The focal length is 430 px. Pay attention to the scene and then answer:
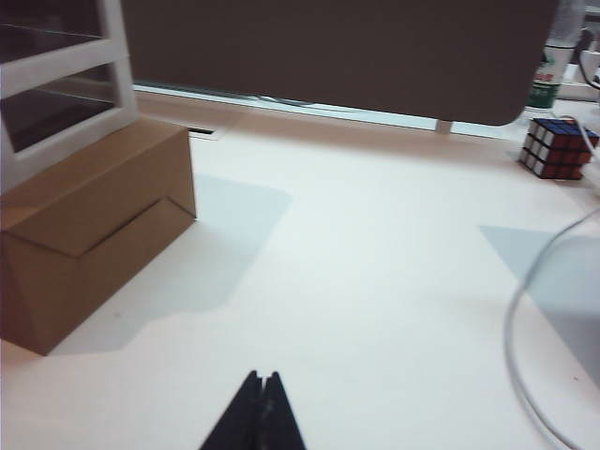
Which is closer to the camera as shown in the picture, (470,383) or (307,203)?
(470,383)

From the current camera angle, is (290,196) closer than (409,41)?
Yes

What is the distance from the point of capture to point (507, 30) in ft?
1.827

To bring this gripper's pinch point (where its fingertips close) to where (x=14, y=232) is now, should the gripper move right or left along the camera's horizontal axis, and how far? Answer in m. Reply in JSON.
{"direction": "left", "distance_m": 0.141}

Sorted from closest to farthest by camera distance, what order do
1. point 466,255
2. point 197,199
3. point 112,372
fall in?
point 112,372, point 466,255, point 197,199

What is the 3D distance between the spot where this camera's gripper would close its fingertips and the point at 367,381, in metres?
0.186

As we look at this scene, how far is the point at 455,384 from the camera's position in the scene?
0.878 ft

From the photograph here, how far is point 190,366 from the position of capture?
10.38 inches

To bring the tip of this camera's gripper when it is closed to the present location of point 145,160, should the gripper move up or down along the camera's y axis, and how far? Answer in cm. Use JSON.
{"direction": "up", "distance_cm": 8.3}

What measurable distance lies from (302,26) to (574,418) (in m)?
0.548

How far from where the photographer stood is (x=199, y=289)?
0.322 m

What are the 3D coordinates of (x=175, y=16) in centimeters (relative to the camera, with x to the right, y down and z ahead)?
(-18.9, -30.2, 62.4)

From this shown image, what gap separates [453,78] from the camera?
23.63 inches

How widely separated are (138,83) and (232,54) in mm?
181

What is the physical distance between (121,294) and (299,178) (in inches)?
9.61

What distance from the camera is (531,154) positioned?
22.22 inches

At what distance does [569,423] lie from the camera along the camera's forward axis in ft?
0.820

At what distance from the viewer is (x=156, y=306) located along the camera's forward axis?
30.4 centimetres

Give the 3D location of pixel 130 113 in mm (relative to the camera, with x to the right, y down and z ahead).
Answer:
(-139, -87, 340)

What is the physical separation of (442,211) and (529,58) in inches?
11.13

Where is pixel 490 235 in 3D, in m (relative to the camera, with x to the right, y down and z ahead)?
(0.182, 0.012, 0.419)

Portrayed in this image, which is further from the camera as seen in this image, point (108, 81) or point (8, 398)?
point (108, 81)

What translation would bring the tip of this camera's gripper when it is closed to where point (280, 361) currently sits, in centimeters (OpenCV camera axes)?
(-0.7, 5.1, 17.6)

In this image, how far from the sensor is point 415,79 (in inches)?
24.02

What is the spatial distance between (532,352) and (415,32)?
446 millimetres

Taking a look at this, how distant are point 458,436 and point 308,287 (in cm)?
14.4

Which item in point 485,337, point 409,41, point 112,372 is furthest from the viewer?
point 409,41
